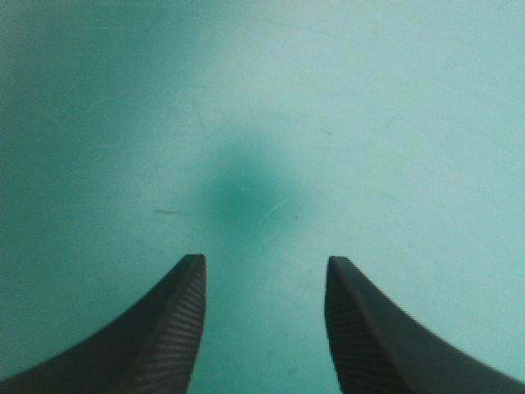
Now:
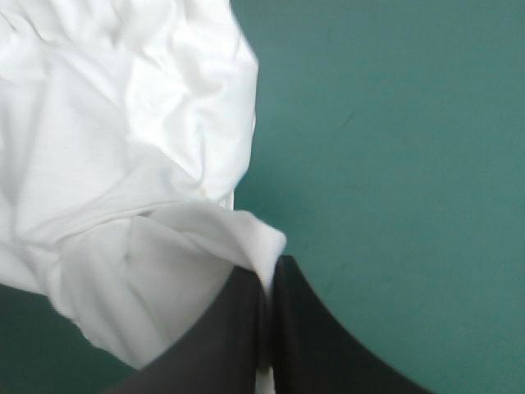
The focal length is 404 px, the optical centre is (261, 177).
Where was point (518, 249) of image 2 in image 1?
out of view
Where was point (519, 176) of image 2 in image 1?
out of view
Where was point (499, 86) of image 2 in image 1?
out of view
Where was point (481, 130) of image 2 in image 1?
out of view
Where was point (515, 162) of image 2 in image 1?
out of view
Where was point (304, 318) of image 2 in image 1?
on the gripper
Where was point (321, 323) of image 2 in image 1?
on the gripper
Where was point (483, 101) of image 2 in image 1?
out of view
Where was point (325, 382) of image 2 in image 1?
on the gripper
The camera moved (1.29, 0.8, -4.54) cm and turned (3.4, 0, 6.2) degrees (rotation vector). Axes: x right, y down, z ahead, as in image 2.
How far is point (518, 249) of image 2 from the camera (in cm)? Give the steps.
Same point in image 1: out of view, so can't triangulate
Estimated depth ~ 30.1 cm
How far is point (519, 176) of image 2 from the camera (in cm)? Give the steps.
Same point in image 1: out of view, so can't triangulate
Estimated depth ~ 29.6 cm
